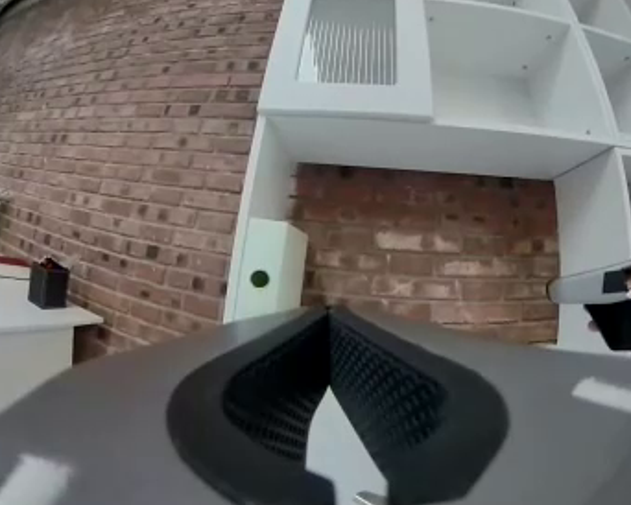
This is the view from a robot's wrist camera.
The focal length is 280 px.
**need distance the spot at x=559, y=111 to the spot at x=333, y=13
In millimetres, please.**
605 millimetres

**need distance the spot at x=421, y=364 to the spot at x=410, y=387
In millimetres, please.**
8 millimetres

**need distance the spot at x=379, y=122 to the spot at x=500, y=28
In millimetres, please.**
447 millimetres

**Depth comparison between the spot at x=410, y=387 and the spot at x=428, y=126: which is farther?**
the spot at x=428, y=126

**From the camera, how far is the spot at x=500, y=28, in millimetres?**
431 millimetres

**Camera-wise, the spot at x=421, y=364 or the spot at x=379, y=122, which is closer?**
the spot at x=421, y=364

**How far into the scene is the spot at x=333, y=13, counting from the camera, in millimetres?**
420 millimetres

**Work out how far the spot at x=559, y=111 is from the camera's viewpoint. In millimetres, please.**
479 millimetres

